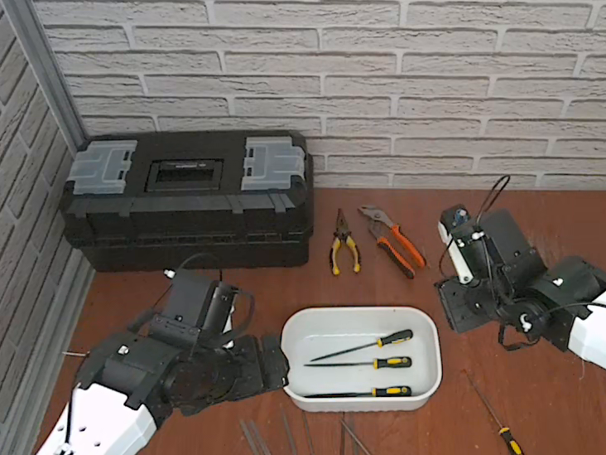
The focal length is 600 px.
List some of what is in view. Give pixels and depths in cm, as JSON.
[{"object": "yellow handled pliers", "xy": [341, 234], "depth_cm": 114.4}, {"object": "orange handled pliers", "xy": [391, 238], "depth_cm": 114.5}, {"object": "black plastic toolbox", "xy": [242, 197], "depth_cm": 97.9}]
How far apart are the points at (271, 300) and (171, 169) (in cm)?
28.2
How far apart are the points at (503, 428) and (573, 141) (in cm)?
59.2
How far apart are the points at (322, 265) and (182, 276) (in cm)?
53.3
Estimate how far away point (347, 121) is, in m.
1.14
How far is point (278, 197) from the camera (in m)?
0.98
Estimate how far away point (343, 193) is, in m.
1.25
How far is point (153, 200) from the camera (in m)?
0.97
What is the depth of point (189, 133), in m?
1.15
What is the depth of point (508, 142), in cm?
118.5
